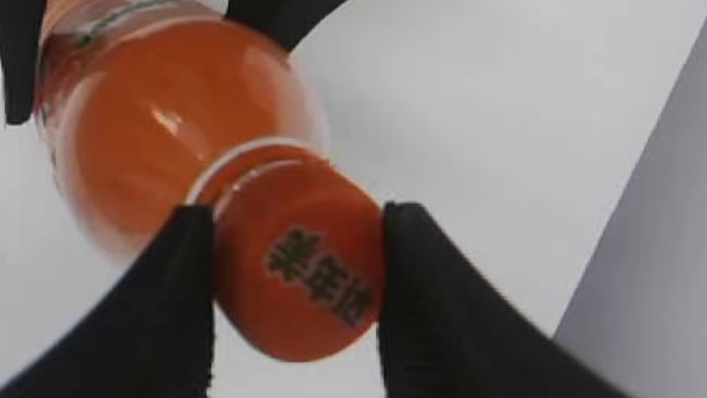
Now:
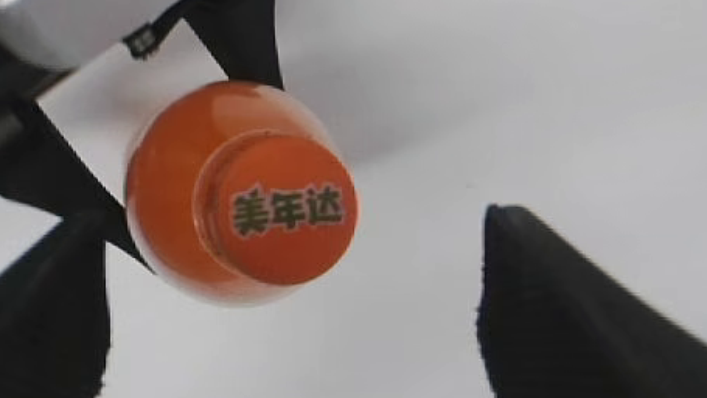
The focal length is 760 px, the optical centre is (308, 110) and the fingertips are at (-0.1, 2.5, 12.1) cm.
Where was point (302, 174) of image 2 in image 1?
[361, 259]
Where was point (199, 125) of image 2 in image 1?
[225, 68]
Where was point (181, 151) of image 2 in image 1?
[200, 84]
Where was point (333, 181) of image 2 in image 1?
[377, 280]
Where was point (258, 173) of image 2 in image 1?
[332, 225]
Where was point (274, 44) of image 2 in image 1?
[307, 31]
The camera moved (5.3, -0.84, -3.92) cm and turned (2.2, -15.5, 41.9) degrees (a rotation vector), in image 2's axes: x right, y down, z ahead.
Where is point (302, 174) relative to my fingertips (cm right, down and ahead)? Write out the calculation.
In image 1: (361, 259)
Lens distortion: small
Corrected for the turn = (361, 259) rotated by (-2.2, 15.5, -41.9) degrees = (666, 143)
Parallax in x = 666 - 302 = 364 px
Pixels from centre = 666 - 308 = 358 px
Depth = (focal length * move right - pixels from centre * move ahead) / parallax = (760 * 5.3 - 358 * (-3.92)) / 364 = (4028 - (-1403.36)) / 364 = 5431.36 / 364 = 14.9 cm
Right of the camera = (x - centre x) * depth / focal length = (302 - 308) * 14.9 / 760 = -0.1 cm
Down from the camera = (y - centre y) * depth / focal length = (174 - 110) * 14.9 / 760 = 1.3 cm
Offset = (right, down, depth) - fingertips = (-0.1, 1.3, 14.9) - (-0.1, 2.5, 12.1) = (0.0, -1.2, 2.8) cm
Between the fingers? no
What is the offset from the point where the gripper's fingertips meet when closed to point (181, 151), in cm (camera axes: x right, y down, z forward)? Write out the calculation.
In image 1: (200, 84)
Lens distortion: small
Corrected for the turn = (200, 84) rotated by (-2.2, 15.5, -41.9) degrees = (409, 117)
Parallax in x = 409 - 181 = 228 px
Pixels from centre = 409 - 308 = 101 px
Depth = (focal length * move right - pixels from centre * move ahead) / parallax = (760 * 5.3 - 101 * (-3.92)) / 228 = (4028 - (-395.92)) / 228 = 4423.92 / 228 = 19.4 cm
Right of the camera = (x - centre x) * depth / focal length = (181 - 308) * 19.4 / 760 = -3.2 cm
Down from the camera = (y - centre y) * depth / focal length = (151 - 110) * 19.4 / 760 = 1.0 cm
Offset = (right, down, depth) - fingertips = (-3.2, 1.0, 19.4) - (-0.1, 2.5, 12.1) = (-3.1, -1.5, 7.3) cm
Between the fingers? no
